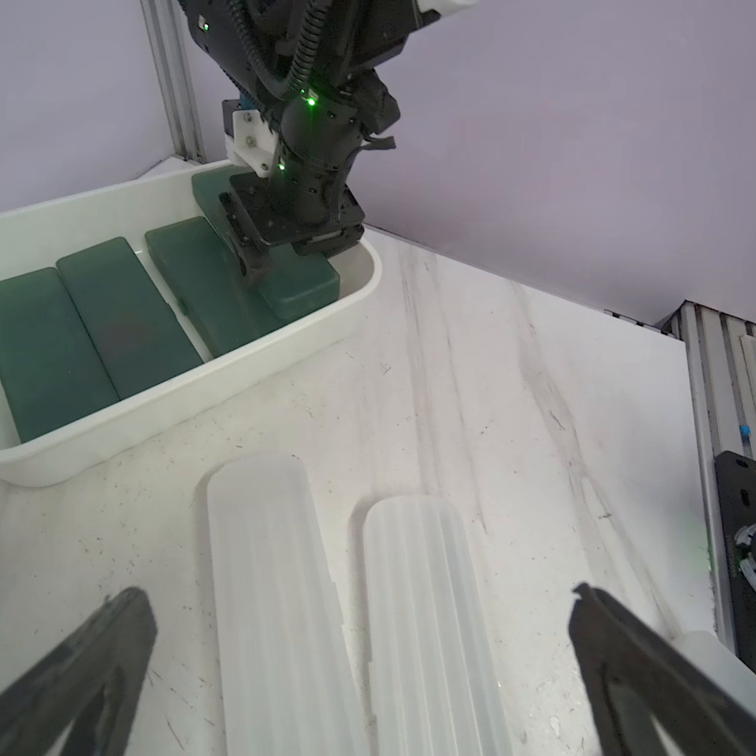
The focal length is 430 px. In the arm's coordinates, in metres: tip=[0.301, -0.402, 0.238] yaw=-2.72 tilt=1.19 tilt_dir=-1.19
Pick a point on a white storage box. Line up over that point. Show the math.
White storage box: pixel (140, 408)
Going straight down, the gripper lands at: (337, 712)
Gap right in the picture ≈ -0.147 m
Gap up in the picture ≈ 0.154 m
Picture right, in the arm's axes = (cos(yaw), sin(yaw)) = (cos(-2.72), sin(-2.72)) = (-0.912, -0.409)
Picture up, in the arm's axes = (-sin(yaw), cos(yaw)) = (0.409, -0.912)
Move = gap right × picture right + gap up × picture up = -0.147 × (-0.912, -0.409) + 0.154 × (0.409, -0.912) = (0.197, -0.080) m
Goal = tip + move = (0.301, -0.402) + (0.197, -0.080) = (0.498, -0.482) m
Distance to move = √(0.197² + (-0.080)²) = 0.213 m
Lined up before the move (within 0.02 m)? 0.213 ≥ 0.02, so no
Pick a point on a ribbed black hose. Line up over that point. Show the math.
Ribbed black hose: pixel (309, 41)
Going straight down, the gripper lands at: (337, 712)
Gap right in the picture ≈ -0.037 m
Gap up in the picture ≈ 0.260 m
Picture right, in the arm's axes = (cos(yaw), sin(yaw)) = (cos(-2.72), sin(-2.72)) = (-0.912, -0.409)
Picture up, in the arm's axes = (-sin(yaw), cos(yaw)) = (0.409, -0.912)
Move = gap right × picture right + gap up × picture up = -0.037 × (-0.912, -0.409) + 0.260 × (0.409, -0.912) = (0.140, -0.222) m
Goal = tip + move = (0.301, -0.402) + (0.140, -0.222) = (0.441, -0.624) m
Distance to move = √(0.140² + (-0.222)²) = 0.262 m
Lined up before the move (within 0.02 m)? 0.262 ≥ 0.02, so no
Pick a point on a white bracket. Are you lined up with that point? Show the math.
White bracket: pixel (249, 142)
Going straight down, the gripper lands at: (337, 712)
Gap right in the picture ≈ -0.100 m
Gap up in the picture ≈ 0.359 m
Picture right, in the arm's axes = (cos(yaw), sin(yaw)) = (cos(-2.72), sin(-2.72)) = (-0.912, -0.409)
Picture up, in the arm's axes = (-sin(yaw), cos(yaw)) = (0.409, -0.912)
Move = gap right × picture right + gap up × picture up = -0.100 × (-0.912, -0.409) + 0.359 × (0.409, -0.912) = (0.238, -0.287) m
Goal = tip + move = (0.301, -0.402) + (0.238, -0.287) = (0.539, -0.689) m
Distance to move = √(0.238² + (-0.287)²) = 0.373 m
Lined up (within 0.02 m)? 0.373 ≥ 0.02, so no
